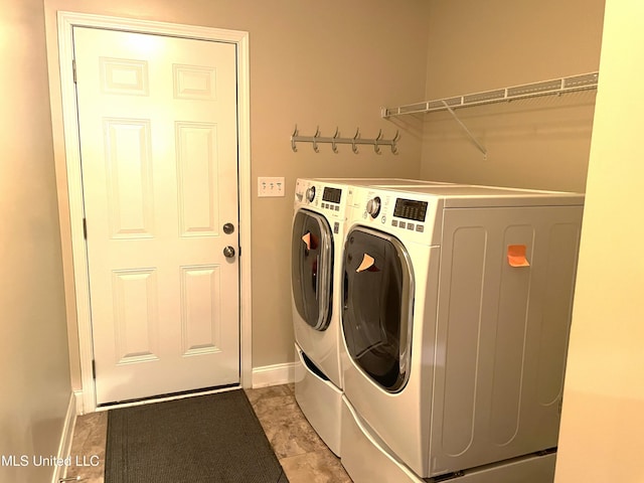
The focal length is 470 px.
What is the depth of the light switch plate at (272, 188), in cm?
275.2
